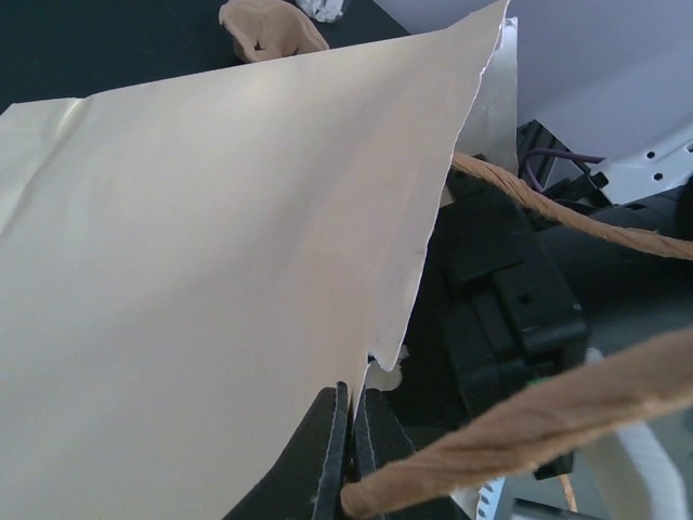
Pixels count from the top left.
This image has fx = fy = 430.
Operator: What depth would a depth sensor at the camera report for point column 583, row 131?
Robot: about 65.9 cm
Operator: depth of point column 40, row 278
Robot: about 21.8 cm
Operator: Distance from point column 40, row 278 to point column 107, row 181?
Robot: about 6.2 cm
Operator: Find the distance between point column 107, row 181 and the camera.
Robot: about 21.6 cm
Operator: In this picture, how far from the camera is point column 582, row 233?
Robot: about 12.0 cm
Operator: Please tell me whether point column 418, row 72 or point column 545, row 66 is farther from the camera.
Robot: point column 545, row 66
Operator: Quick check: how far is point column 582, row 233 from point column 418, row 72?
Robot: about 7.4 cm
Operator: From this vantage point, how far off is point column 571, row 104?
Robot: about 64.0 cm
